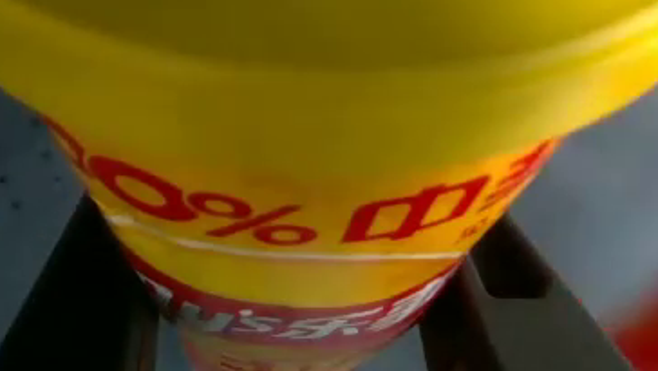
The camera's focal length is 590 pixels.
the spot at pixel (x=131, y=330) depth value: 75 millimeters.
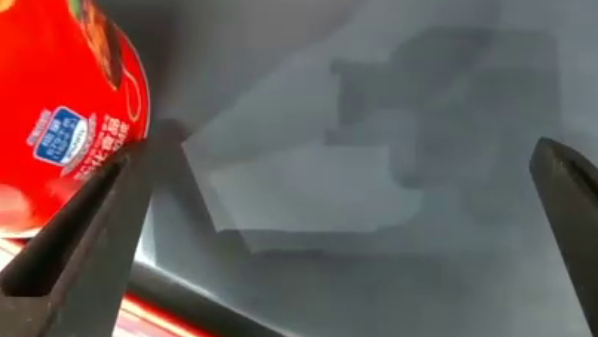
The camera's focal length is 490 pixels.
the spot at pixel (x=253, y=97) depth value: 147 millimeters.
